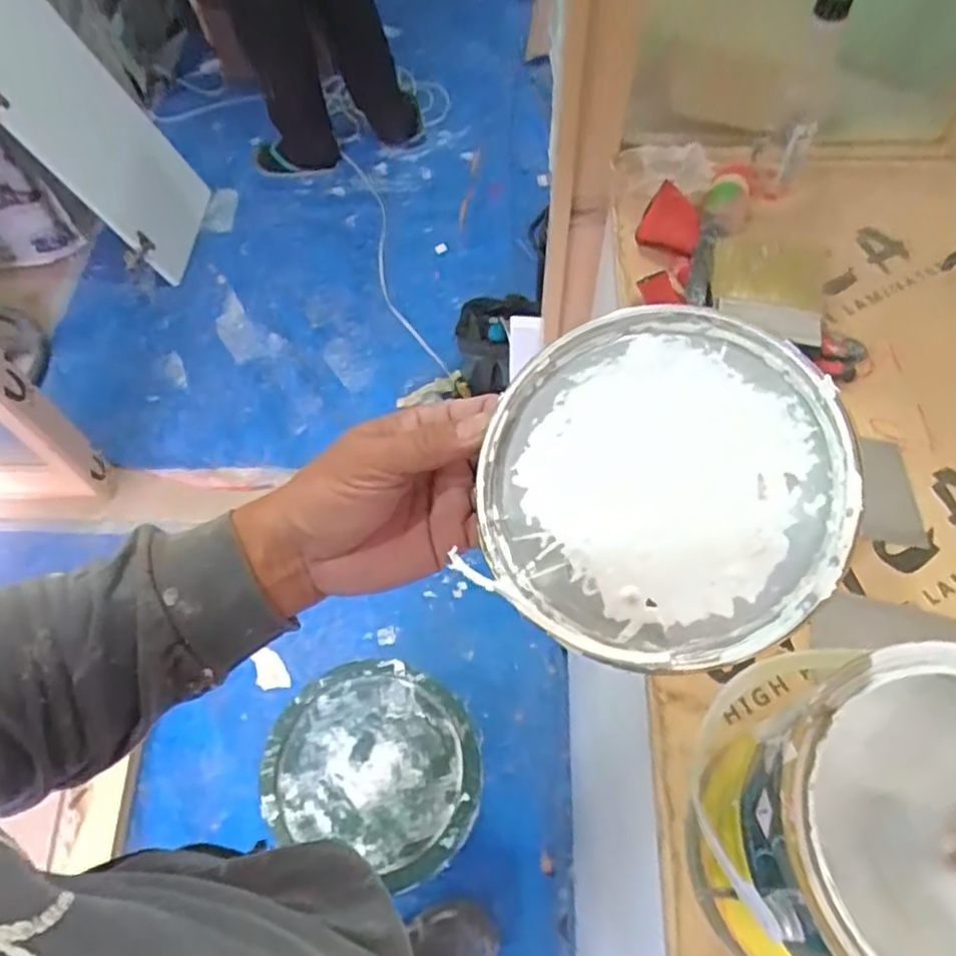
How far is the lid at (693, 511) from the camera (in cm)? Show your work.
Endpoints: (476, 489), (862, 489)
Physical size ≈ 15.9 cm
Size in the image = 862 - 476 = 386 px
Focal length ≈ 710 px
Depth = focal length · physical size / size in the image = 710 · 15.9 / 386 = 29.2 cm
